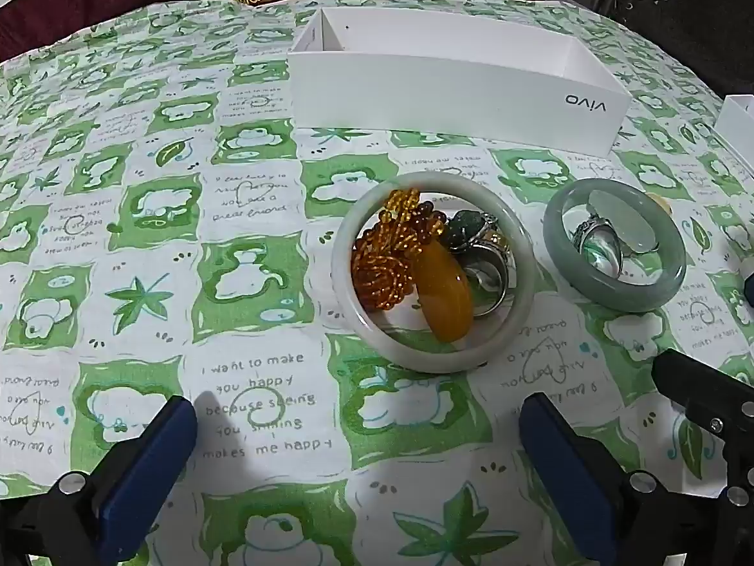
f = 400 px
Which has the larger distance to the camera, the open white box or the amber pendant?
The open white box.

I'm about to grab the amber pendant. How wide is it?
16 millimetres.

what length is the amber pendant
33 millimetres.

